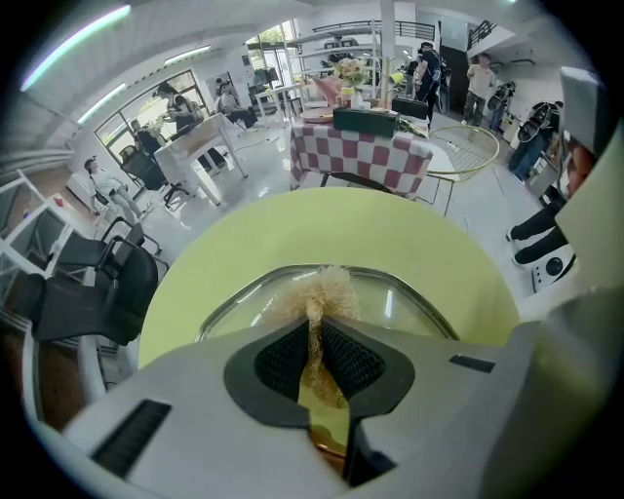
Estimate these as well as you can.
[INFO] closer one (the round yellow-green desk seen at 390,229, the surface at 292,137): The round yellow-green desk seen at 390,229
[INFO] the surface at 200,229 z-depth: 1.340 m
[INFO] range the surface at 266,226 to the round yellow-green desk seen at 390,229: 0.176 m
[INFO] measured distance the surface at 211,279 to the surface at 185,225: 1.859 m
